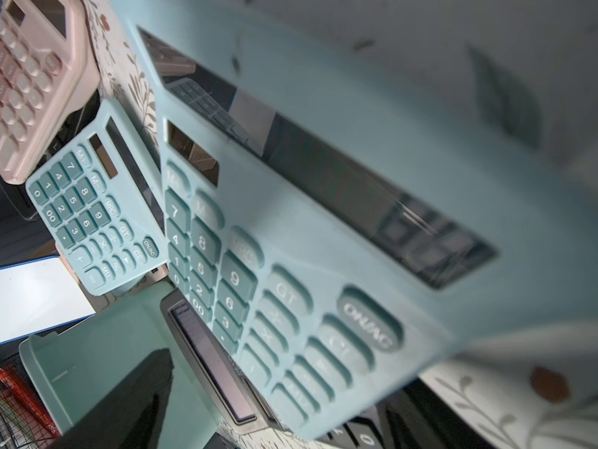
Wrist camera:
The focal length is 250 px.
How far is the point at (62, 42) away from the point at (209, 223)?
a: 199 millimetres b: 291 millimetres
a
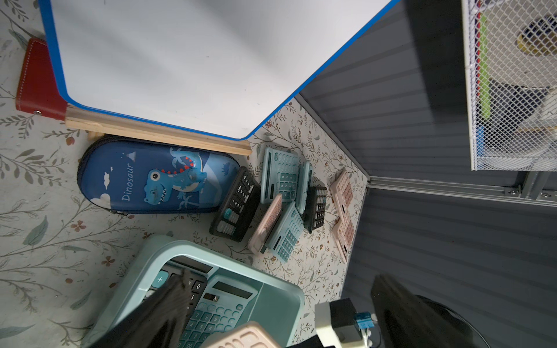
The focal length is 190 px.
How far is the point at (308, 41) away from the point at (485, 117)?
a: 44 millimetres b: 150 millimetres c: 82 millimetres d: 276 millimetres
d
